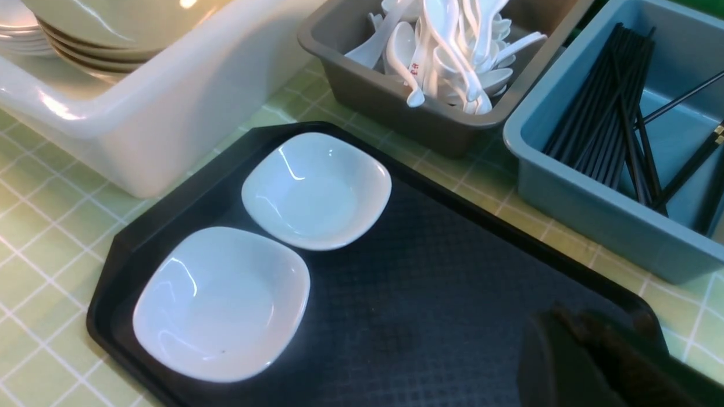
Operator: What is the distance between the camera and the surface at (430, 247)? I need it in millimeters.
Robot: 476 millimeters
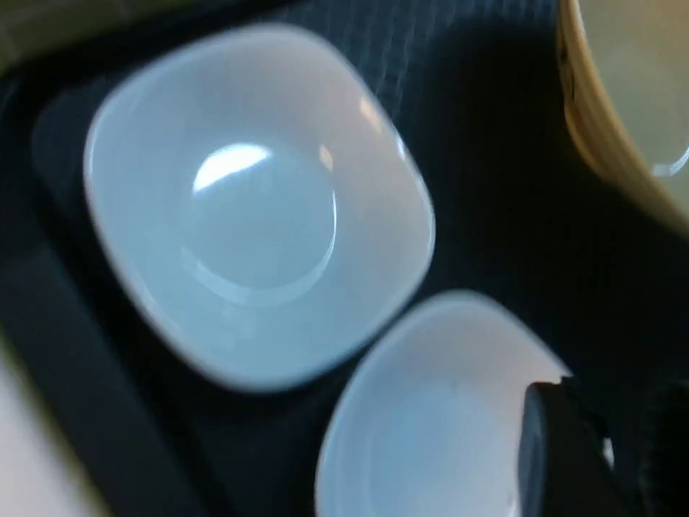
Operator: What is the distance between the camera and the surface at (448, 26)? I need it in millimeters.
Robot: 345 millimeters
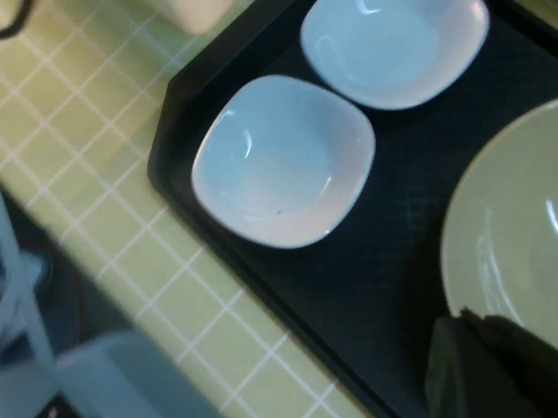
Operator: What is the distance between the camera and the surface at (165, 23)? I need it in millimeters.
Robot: 471 millimeters
